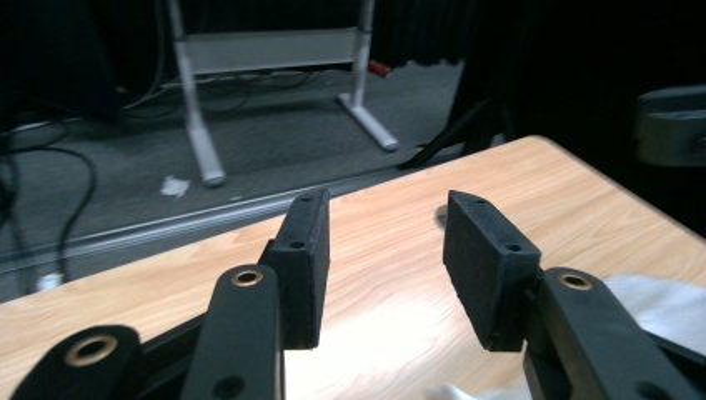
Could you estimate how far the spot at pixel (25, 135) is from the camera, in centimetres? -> 139 cm
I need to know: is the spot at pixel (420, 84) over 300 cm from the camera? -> no
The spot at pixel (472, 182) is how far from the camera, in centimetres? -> 45 cm
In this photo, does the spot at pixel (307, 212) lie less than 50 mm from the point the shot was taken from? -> no
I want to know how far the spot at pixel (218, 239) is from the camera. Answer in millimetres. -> 340 mm
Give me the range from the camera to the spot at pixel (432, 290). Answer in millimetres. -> 326 mm
